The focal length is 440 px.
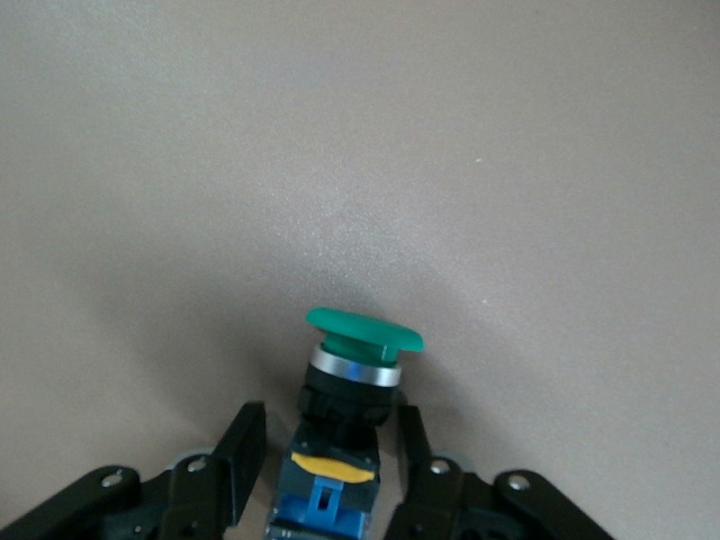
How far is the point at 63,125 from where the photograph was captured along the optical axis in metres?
0.162

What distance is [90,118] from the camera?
162mm

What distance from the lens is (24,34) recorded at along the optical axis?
0.164 metres

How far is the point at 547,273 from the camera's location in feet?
0.526

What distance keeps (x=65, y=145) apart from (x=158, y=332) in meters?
0.079

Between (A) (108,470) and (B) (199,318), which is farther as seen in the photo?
(B) (199,318)

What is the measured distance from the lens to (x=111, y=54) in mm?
164

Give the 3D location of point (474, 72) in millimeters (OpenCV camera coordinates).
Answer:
(42, -76, 165)

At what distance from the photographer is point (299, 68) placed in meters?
0.164

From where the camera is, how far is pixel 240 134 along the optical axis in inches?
6.39

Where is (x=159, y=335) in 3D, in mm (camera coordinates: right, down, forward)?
(-74, 23, 158)

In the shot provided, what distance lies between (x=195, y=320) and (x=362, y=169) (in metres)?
0.083

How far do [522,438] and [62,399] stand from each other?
16.7 cm

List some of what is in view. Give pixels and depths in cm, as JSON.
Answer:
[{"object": "button", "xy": [351, 370], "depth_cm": 12.9}]

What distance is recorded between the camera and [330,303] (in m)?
0.159
